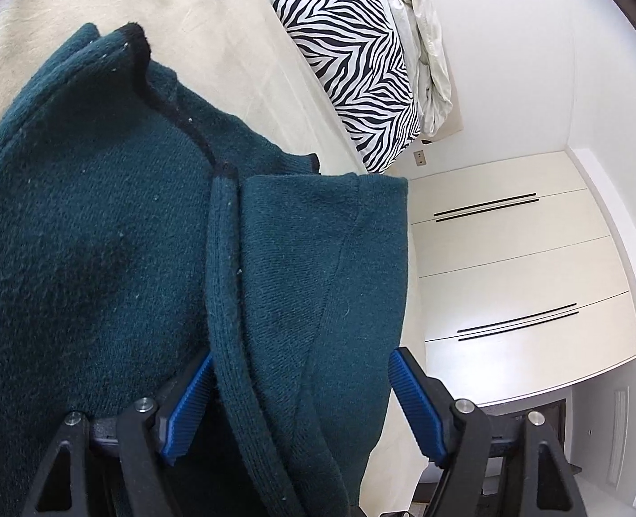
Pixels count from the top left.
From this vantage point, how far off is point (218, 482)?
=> ~82 mm
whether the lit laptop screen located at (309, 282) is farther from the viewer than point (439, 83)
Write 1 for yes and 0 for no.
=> I'd need a view that shows the lit laptop screen, and this one doesn't.
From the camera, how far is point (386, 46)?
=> ~514 mm
